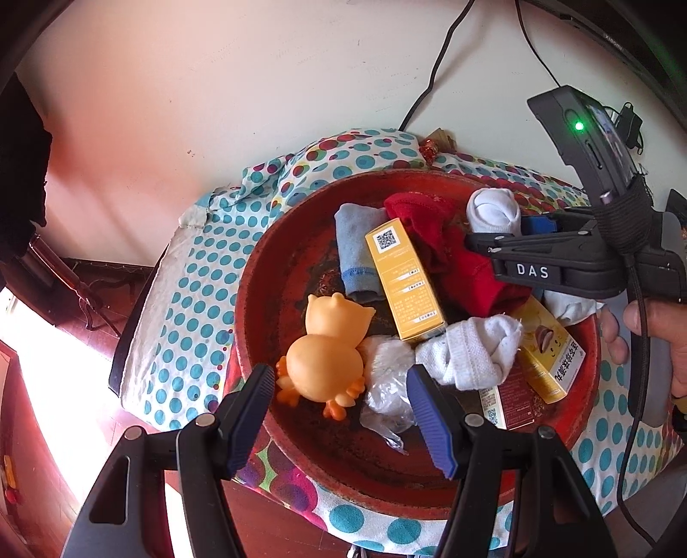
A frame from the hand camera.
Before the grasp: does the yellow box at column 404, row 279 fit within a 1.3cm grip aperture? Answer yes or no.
no

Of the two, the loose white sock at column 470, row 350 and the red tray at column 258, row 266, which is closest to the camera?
loose white sock

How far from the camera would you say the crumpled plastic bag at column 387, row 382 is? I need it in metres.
0.156

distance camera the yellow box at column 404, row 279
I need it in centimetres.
17.0

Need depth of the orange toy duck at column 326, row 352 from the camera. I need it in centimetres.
16.0

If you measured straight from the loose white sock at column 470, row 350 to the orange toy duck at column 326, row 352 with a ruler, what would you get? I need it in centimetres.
8.7

